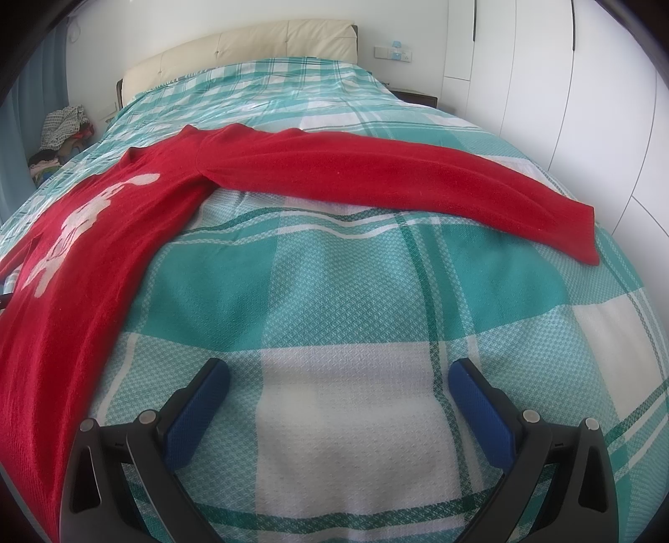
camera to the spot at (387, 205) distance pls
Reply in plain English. Its depth is about 15.7 centimetres.
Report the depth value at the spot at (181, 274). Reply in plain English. Roughly 12.3 centimetres from the viewpoint.
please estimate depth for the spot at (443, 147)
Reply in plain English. 19.2 centimetres or so.
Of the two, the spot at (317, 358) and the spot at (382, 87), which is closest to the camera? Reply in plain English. The spot at (317, 358) is the nearer one.
